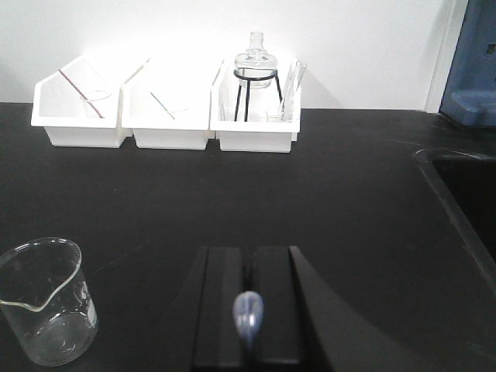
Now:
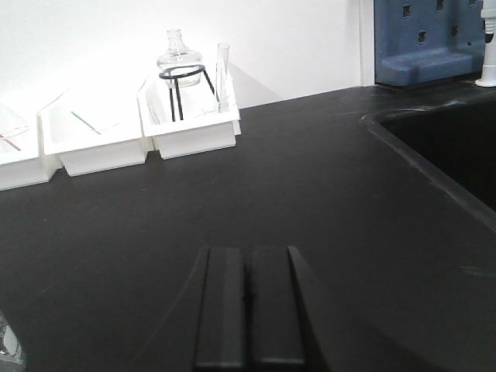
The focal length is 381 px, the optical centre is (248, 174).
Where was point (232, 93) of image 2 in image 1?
[298, 107]
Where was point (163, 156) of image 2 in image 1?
[221, 148]
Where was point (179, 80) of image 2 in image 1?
[251, 82]
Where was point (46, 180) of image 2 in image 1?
[117, 146]
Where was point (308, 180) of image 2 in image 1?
[350, 212]
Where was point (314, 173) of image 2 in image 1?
[357, 205]
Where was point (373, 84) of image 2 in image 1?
[436, 113]
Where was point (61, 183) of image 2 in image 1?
[130, 153]
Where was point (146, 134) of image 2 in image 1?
[211, 128]
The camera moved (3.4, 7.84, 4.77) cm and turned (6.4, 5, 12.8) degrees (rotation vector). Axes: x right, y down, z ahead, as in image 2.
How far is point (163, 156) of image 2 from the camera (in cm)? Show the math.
Match in image 1: (221, 148)
Lens distortion: small
With the camera's turn undone = (221, 148) rotated by (-6.4, -5, -12.8) degrees = (187, 201)
Shift in y = 201 - 156 = 45 px
Pixels from centre = 201 - 174 = 27 px
Depth = (focal length · move down - pixels from centre · move ahead) / shift = (381 · 7.84 - 27 · 4.77) / 45 = (2987.04 - 128.79) / 45 = 2858.25 / 45 = 63.5 cm
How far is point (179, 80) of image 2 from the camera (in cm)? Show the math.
Match in image 1: (251, 82)
Lens distortion: small
With the camera's turn undone = (251, 82) rotated by (-6.4, -5, -12.8) degrees = (203, 131)
Shift in y = 131 - 80 = 51 px
Pixels from centre = 131 - 174 = -43 px
Depth = (focal length · move down - pixels from centre · move ahead) / shift = (381 · 7.84 - (-43) · 4.77) / 51 = (2987.04 - (-205.11)) / 51 = 3192.15 / 51 = 62.6 cm
